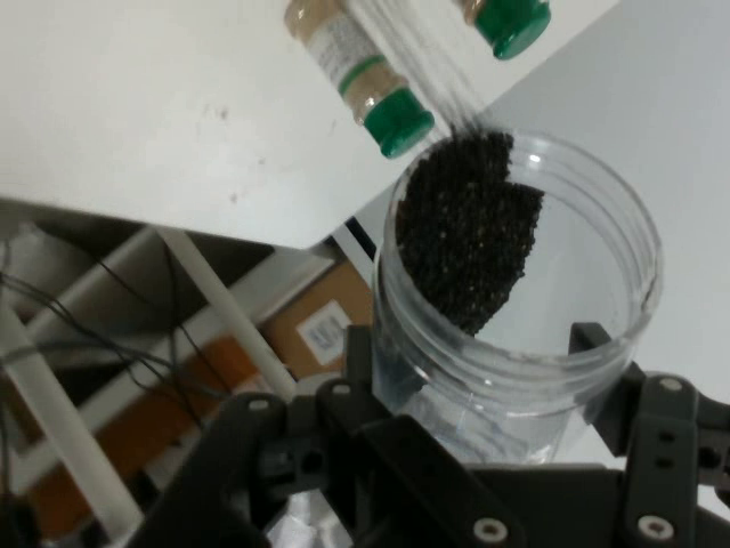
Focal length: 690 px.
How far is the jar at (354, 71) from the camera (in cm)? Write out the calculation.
Real size ≈ 3.2 cm
Opposite edges: (335, 87), (380, 52)
Apparent size = sqrt((380 - 335)^2 + (87 - 52)^2) = 57 px
Depth = focal length * real size / apparent size = 690 * 3.2 / 57 = 38.7 cm
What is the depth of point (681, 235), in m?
0.883
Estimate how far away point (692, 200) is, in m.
0.874
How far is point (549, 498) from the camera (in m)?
0.111
